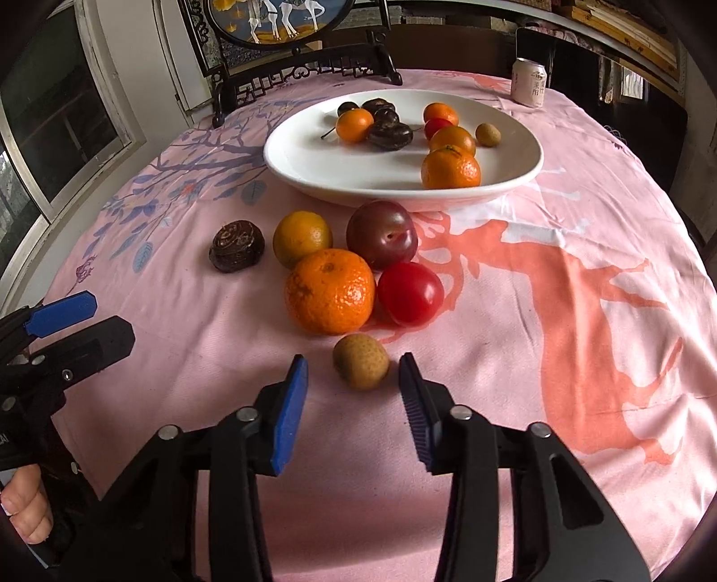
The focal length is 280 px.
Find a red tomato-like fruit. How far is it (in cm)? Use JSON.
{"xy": [410, 293], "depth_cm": 12.2}
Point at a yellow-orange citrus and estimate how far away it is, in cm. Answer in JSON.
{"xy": [302, 239], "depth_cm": 14.5}
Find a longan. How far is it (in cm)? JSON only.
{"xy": [360, 360], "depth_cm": 11.0}
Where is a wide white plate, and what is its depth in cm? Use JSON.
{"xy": [313, 151], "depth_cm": 24.7}
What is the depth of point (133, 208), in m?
0.292
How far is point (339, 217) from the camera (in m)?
0.192
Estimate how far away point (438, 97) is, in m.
0.270
